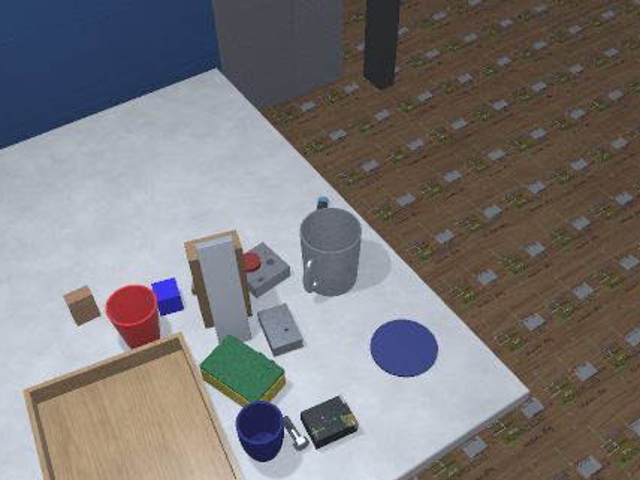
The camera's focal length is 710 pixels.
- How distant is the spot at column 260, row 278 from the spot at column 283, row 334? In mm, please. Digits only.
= 111
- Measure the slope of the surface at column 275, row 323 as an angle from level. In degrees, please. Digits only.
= 0
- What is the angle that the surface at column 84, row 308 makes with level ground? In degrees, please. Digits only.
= 90
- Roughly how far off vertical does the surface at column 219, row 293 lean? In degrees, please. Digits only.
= 12
